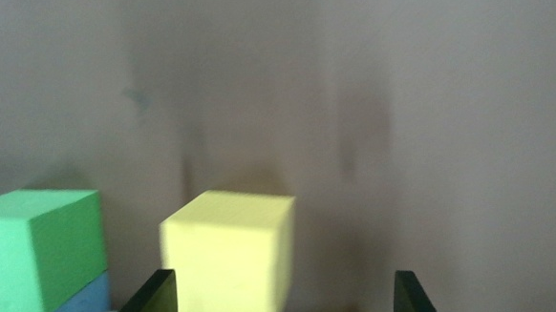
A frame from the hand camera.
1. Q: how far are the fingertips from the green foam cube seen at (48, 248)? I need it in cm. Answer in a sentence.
The gap from the gripper tips to the green foam cube seen at (48, 248) is around 14.8 centimetres.
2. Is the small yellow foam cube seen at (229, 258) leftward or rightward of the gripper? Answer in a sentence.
For alignment with the small yellow foam cube seen at (229, 258), the direction of travel is left.
